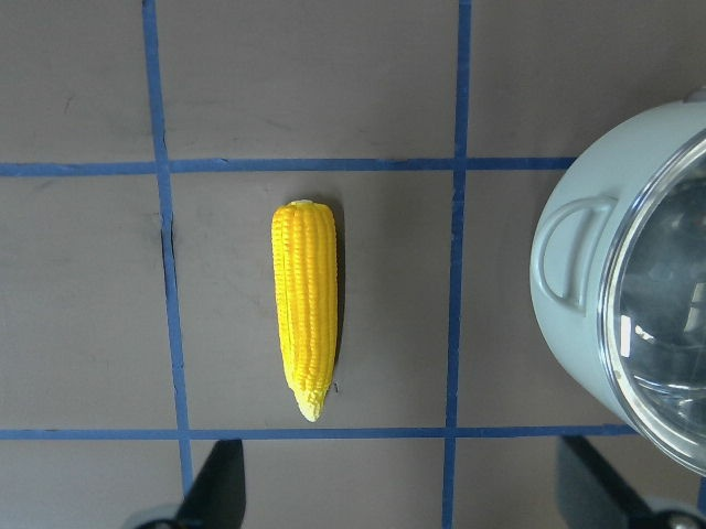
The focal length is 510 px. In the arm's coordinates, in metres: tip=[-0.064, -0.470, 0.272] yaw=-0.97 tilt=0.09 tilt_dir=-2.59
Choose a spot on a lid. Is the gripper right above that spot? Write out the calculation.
Lid: at (665, 309)
Going straight down, the gripper lands at: (372, 271)
Gap right in the picture ≈ 0.218 m
Gap up in the picture ≈ -0.018 m
Picture right, in the arm's axes = (cos(yaw), sin(yaw)) = (cos(-0.97), sin(-0.97)) = (0.565, -0.825)
Picture up, in the arm's axes = (-sin(yaw), cos(yaw)) = (0.825, 0.565)
Move = gap right · picture right + gap up · picture up = 0.218 · (0.565, -0.825) + (-0.018) · (0.825, 0.565) = (0.108, -0.190) m
Goal = tip + move = (-0.064, -0.470) + (0.108, -0.190) = (0.044, -0.660) m
Length of the move = √(0.108² + (-0.190)²) = 0.219 m
Lined up (within 0.02 m)? 0.219 ≥ 0.02, so no
